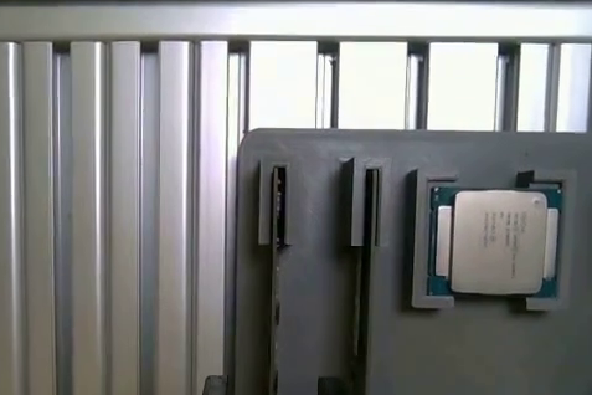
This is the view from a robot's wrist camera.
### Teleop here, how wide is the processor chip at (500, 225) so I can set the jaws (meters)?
About 0.038 meters, judging by the image.

